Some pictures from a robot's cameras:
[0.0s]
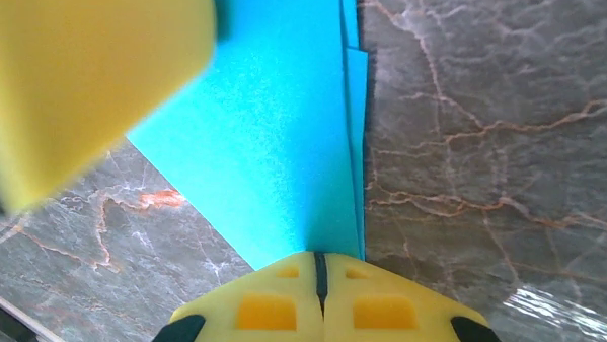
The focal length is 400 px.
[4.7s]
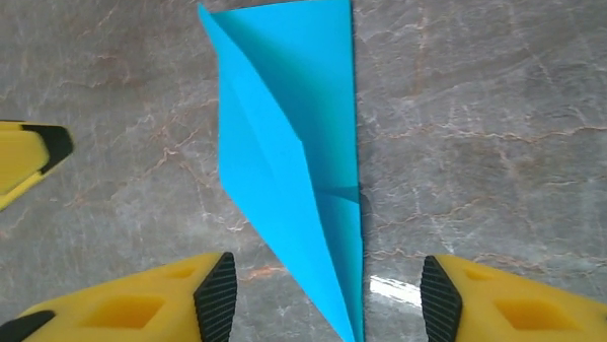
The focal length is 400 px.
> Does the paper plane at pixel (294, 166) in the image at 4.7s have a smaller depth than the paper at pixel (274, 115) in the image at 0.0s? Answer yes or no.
No
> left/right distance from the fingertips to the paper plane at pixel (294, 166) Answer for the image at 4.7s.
Left by 0.7 inches
